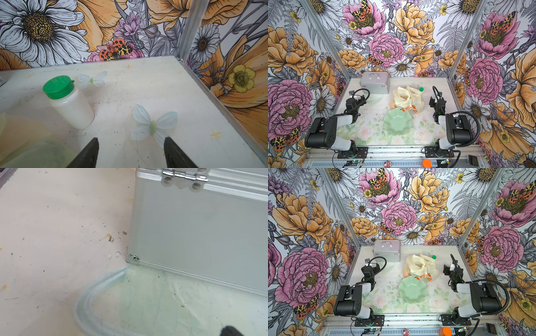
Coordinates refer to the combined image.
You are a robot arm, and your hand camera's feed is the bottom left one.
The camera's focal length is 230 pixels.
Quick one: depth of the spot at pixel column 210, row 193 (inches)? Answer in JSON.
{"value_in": 6.8}
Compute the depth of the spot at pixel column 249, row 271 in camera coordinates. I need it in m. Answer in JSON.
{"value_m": 0.230}
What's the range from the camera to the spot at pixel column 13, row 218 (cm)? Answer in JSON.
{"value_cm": 27.7}
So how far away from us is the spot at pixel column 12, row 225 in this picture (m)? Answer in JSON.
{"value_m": 0.270}
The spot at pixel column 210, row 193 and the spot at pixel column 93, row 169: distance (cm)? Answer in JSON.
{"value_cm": 23.8}
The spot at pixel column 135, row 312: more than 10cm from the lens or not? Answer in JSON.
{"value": true}
